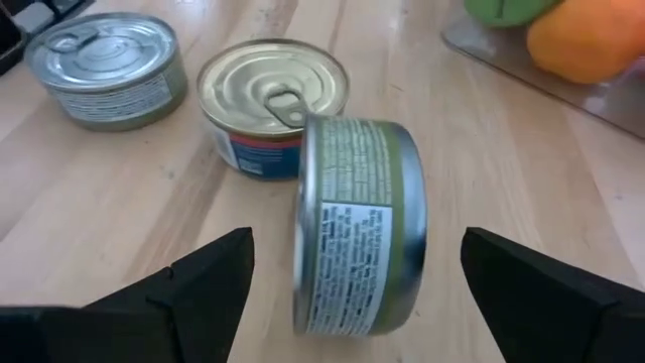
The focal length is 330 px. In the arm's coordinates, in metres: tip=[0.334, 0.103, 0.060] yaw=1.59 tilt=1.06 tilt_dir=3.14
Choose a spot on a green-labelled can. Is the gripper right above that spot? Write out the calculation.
Green-labelled can: at (355, 229)
Where the gripper would land: (355, 237)
Error right in the image ~ -0.002 m
Error up in the image ~ -0.006 m (measured parallel to the ground, though from here the point appears above the landing spot)
Image right, in the arm's axes = (cos(yaw), sin(yaw)) = (cos(1.59), sin(1.59)) = (-0.019, 1.000)
Image up, in the arm's axes = (-sin(yaw), cos(yaw)) = (-1.000, -0.019)
Move = error right * image right + error up * image up = -0.002 * (-0.019, 1.000) + (-0.006) * (-1.000, -0.019) = (0.006, -0.002) m
Goal = tip + move = (0.334, 0.103) + (0.006, -0.002) = (0.340, 0.101) m
Length of the move = sqrt(0.006**2 + (-0.002)**2) = 0.006 m
Lined up (within 0.02 m)? 0.006 < 0.02, so yes
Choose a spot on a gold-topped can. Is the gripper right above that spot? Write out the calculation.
Gold-topped can: at (270, 101)
Where the gripper would land: (355, 237)
Error right in the image ~ -0.039 m
Error up in the image ~ 0.092 m
Image right, in the arm's axes = (cos(yaw), sin(yaw)) = (cos(1.59), sin(1.59)) = (-0.019, 1.000)
Image up, in the arm's axes = (-sin(yaw), cos(yaw)) = (-1.000, -0.019)
Move = error right * image right + error up * image up = -0.039 * (-0.019, 1.000) + 0.092 * (-1.000, -0.019) = (-0.091, -0.041) m
Goal = tip + move = (0.334, 0.103) + (-0.091, -0.041) = (0.243, 0.062) m
Length of the move = sqrt((-0.091)**2 + (-0.041)**2) = 0.100 m
Lined up (within 0.02 m)? 0.100 >= 0.02, so no
